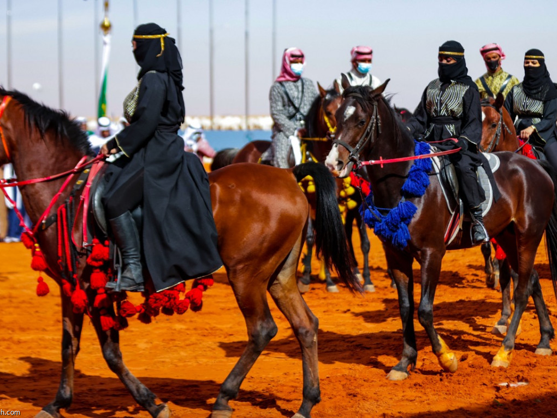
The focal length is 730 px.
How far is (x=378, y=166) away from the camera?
681 centimetres

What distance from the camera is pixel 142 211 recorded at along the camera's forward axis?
18.3 feet

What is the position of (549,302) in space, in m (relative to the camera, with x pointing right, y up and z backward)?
(3.80, -1.32, -10.22)

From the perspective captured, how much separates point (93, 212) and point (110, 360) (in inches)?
45.4

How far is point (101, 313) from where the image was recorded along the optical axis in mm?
5661

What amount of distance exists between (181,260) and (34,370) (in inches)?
117

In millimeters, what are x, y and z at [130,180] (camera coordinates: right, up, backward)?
(-1105, 216, -5499)

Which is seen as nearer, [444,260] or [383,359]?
[383,359]

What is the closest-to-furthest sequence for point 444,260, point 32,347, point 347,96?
point 347,96 < point 32,347 < point 444,260

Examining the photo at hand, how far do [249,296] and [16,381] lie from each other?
110 inches

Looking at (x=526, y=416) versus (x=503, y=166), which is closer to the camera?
(x=526, y=416)

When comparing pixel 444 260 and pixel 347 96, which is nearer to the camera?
pixel 347 96

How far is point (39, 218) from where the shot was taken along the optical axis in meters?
5.75

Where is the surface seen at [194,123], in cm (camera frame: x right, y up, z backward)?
(-214, 219, -1885)

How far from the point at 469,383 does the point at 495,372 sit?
475 millimetres

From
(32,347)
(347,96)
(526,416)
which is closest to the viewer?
(526,416)

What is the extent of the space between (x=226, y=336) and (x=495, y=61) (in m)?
5.97

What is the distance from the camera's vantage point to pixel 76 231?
5.66 meters

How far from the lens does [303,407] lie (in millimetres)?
5770

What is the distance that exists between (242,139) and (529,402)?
22.4 m

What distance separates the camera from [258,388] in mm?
6709

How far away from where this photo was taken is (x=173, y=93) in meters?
5.64

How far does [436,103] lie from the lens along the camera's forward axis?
7419 millimetres
